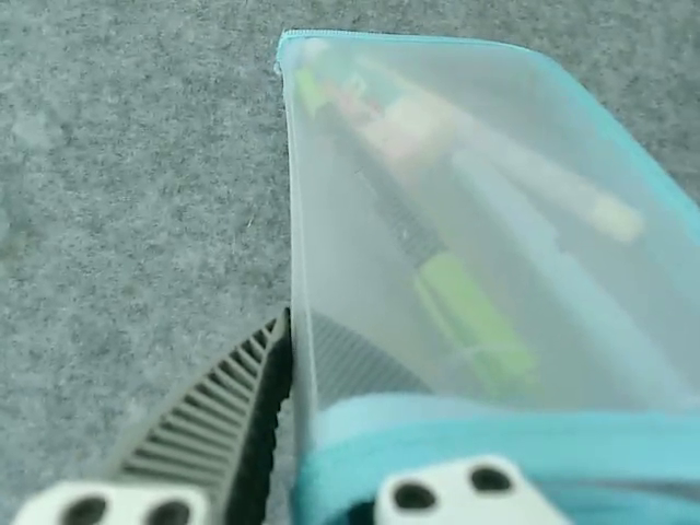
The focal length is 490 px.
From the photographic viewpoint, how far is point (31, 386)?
19.7 cm

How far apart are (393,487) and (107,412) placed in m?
0.162

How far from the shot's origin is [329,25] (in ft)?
0.703

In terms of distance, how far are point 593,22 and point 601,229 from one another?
9.0 cm

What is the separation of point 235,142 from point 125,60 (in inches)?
2.35

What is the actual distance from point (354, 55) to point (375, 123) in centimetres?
3.3

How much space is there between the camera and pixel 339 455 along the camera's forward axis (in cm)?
9.0

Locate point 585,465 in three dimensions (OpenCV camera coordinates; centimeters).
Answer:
(4.6, 3.8, 9.5)

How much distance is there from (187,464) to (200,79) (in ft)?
0.572

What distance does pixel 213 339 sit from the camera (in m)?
0.199

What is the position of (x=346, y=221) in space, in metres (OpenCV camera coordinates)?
(-0.001, -0.017, 0.189)

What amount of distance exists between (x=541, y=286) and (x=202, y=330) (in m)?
0.135

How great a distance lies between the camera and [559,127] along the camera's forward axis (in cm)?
20.8

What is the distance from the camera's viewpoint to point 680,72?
209 mm

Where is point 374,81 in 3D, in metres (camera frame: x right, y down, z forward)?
(0.011, -0.077, 0.207)

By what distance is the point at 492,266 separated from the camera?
0.193m

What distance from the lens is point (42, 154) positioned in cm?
20.7

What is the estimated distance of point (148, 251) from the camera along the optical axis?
0.203 metres
